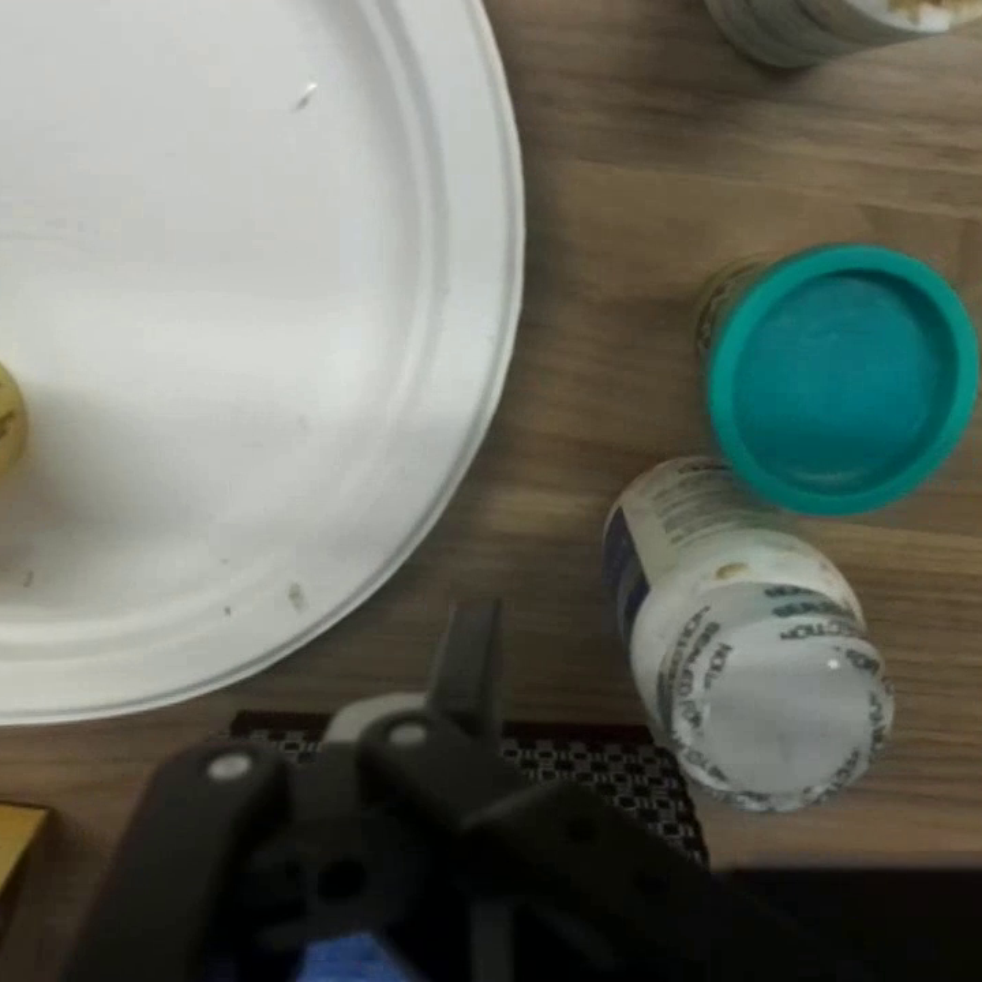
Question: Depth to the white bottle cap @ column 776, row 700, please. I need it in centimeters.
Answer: 16.8 centimeters

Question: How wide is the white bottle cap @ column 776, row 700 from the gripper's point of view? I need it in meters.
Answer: 0.040 meters

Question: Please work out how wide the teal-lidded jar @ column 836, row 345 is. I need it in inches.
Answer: 2.0 inches

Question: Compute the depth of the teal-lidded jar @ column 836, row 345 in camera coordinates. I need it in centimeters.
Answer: 18.6 centimeters

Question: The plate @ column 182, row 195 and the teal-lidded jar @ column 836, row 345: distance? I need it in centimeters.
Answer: 14.0 centimeters

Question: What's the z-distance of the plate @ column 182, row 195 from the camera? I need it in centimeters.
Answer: 21.4 centimeters

